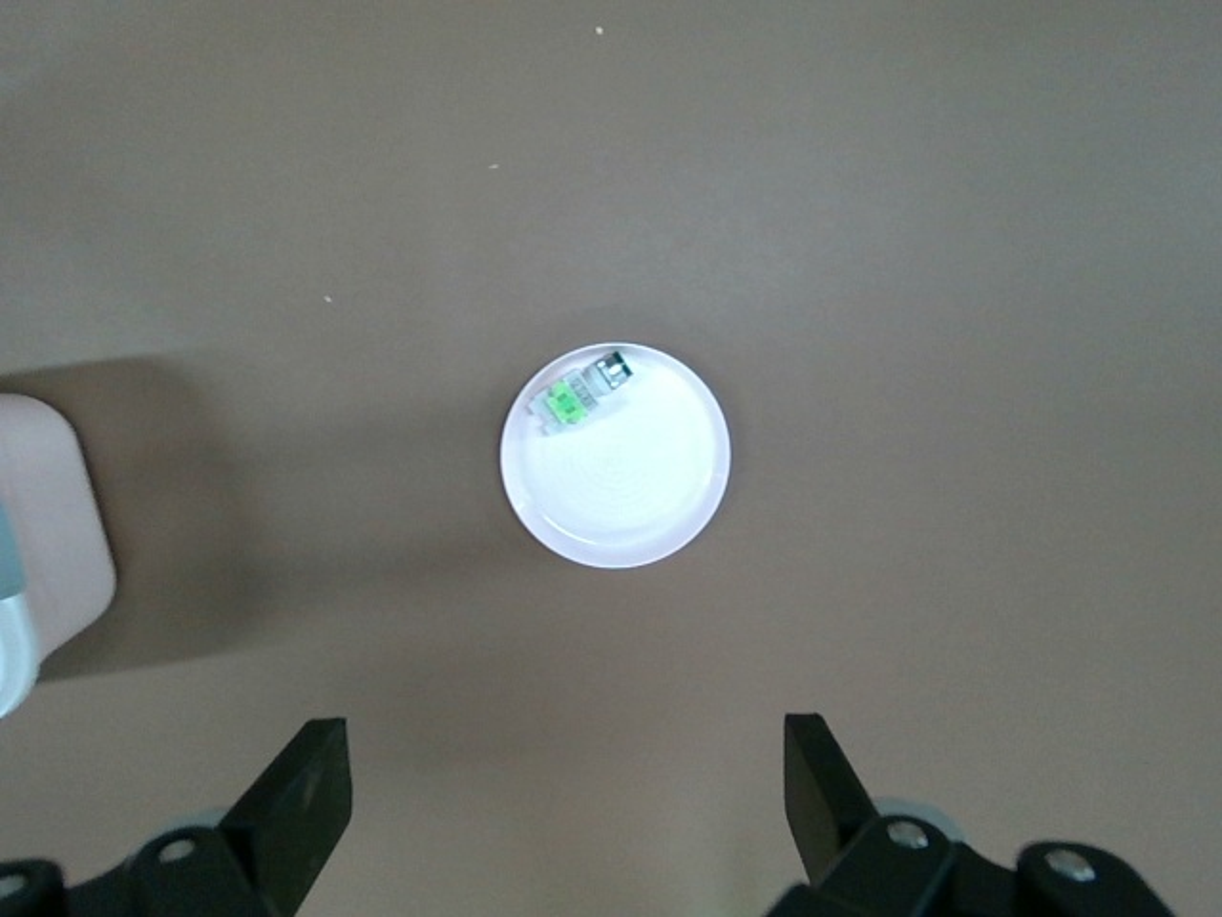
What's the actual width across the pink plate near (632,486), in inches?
7.4
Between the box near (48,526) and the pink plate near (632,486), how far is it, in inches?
17.1
